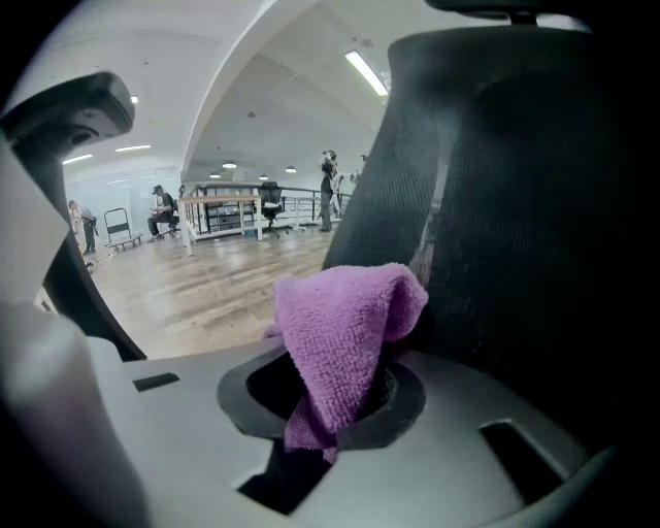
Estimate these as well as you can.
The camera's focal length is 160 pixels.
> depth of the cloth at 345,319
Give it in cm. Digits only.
6.5
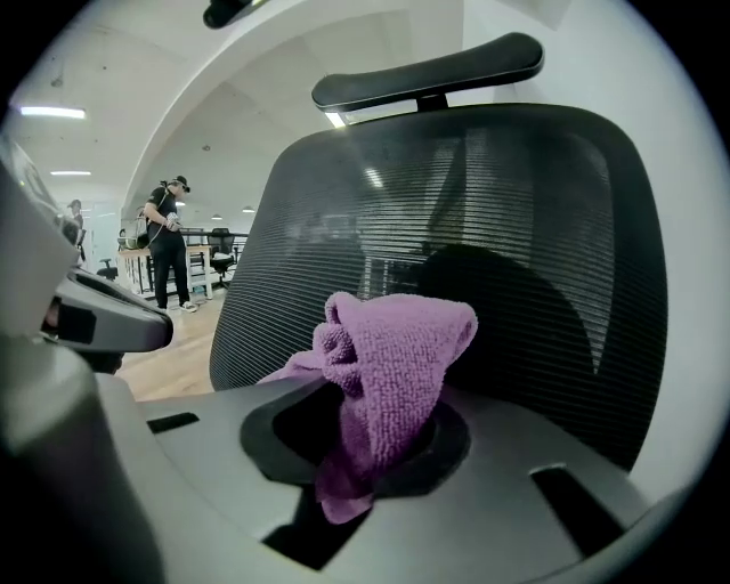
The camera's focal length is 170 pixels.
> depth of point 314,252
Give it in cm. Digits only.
16.3
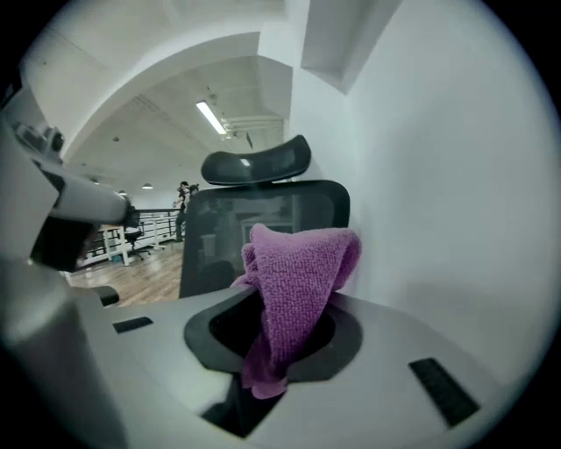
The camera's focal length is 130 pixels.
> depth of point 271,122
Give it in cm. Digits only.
250.6
